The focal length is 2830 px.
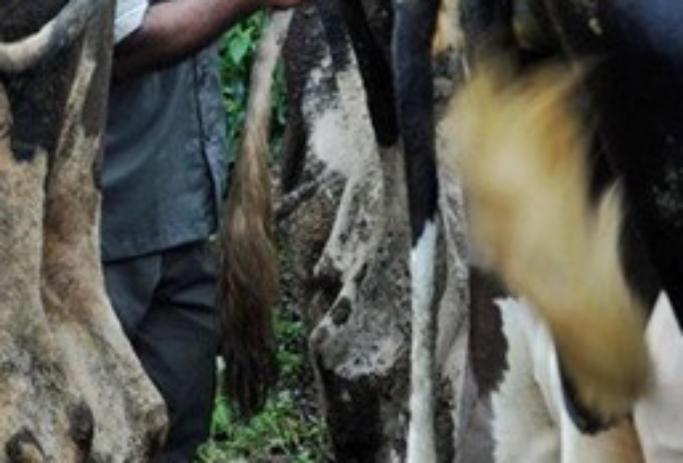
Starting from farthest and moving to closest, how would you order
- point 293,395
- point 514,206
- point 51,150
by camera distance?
point 293,395 > point 51,150 > point 514,206

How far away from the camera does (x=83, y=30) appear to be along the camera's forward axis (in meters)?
6.00

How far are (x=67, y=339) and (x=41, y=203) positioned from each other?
408mm

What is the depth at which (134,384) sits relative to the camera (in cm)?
640

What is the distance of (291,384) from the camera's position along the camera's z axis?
9072 millimetres

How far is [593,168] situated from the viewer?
3.70 meters

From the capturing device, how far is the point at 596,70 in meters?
3.62

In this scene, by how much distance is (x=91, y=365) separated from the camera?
6.38m

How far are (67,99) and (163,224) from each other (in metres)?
0.69

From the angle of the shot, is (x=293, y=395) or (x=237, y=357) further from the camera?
(x=293, y=395)

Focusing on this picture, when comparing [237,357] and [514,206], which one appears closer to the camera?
[514,206]

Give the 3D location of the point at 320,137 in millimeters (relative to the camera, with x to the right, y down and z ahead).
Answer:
(-53, -235, 7053)

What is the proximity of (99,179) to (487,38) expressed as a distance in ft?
8.52

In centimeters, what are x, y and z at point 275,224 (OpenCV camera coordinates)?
(-17, -2, 711)

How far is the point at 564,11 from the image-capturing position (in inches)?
144

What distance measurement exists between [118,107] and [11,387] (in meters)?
0.85

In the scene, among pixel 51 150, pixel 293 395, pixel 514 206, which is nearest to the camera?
pixel 514 206

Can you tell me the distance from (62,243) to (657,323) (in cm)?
261

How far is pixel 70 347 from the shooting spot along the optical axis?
20.8 feet

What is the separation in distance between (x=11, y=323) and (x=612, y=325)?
253 centimetres

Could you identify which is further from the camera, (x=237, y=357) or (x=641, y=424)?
(x=237, y=357)

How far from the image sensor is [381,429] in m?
6.67

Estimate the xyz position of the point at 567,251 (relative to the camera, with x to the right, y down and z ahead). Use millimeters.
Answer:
(291, 26, 3672)
